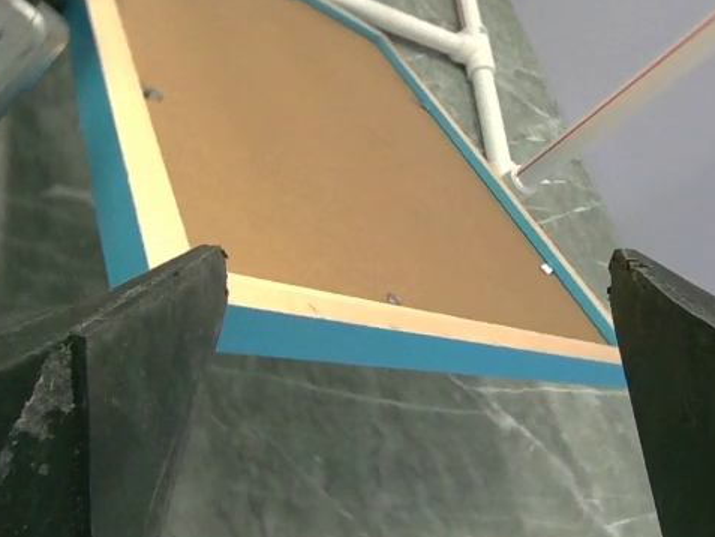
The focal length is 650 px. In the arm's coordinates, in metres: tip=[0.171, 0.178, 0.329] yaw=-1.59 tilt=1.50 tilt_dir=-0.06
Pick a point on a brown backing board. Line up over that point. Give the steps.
Brown backing board: pixel (327, 183)
Where the gripper would land: (109, 489)
Error right in the image ≈ 0.035 m
Error up in the image ≈ 0.123 m
Image right, in the arm's axes = (cos(yaw), sin(yaw)) = (cos(-1.59), sin(-1.59)) = (-0.019, -1.000)
Image up, in the arm's axes = (-sin(yaw), cos(yaw)) = (1.000, -0.019)
Move = error right * image right + error up * image up = 0.035 * (-0.019, -1.000) + 0.123 * (1.000, -0.019) = (0.122, -0.037) m
New position = tip + move = (0.171, 0.178) + (0.122, -0.037) = (0.293, 0.141) m
Distance to move = sqrt(0.122^2 + (-0.037)^2) = 0.127 m
Lined up before moving (within 0.02 m)? 0.127 >= 0.02, so no
